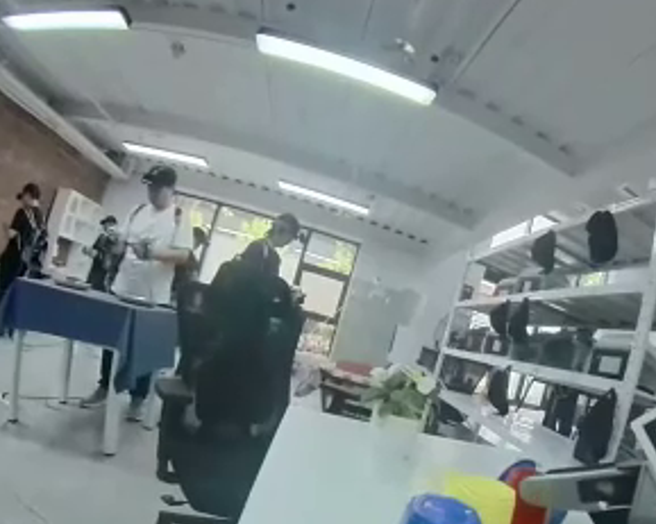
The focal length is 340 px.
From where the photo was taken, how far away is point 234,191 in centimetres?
560.3

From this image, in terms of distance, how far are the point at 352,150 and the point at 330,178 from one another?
1.607 feet

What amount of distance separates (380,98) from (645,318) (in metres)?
2.704

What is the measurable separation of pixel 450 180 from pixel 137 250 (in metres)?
3.139

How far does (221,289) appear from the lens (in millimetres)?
1332

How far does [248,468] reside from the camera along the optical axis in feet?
3.433

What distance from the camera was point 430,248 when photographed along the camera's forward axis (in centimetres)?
541.1

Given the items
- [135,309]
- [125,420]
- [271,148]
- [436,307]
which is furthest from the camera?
[436,307]

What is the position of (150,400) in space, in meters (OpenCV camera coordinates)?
(-1.285, 0.878, 2.280)

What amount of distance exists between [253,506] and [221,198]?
18.714 ft

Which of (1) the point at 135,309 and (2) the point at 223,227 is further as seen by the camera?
(2) the point at 223,227

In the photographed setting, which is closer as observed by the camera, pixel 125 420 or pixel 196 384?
pixel 196 384

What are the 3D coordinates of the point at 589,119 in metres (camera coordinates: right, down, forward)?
(1.795, -1.204, 2.115)

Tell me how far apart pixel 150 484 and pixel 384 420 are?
1676mm

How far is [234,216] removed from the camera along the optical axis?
217.09 inches

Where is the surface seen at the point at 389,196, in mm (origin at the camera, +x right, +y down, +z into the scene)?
(732, -836, 4385)

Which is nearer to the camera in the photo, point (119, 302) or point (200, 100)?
point (119, 302)

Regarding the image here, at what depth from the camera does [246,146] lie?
4343 mm

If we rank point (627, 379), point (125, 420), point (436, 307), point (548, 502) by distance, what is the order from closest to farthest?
point (548, 502)
point (627, 379)
point (125, 420)
point (436, 307)

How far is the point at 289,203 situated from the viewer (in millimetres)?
5591

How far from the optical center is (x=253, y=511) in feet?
0.826

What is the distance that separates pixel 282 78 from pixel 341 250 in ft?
9.328

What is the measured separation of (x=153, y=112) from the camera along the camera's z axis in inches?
169.72
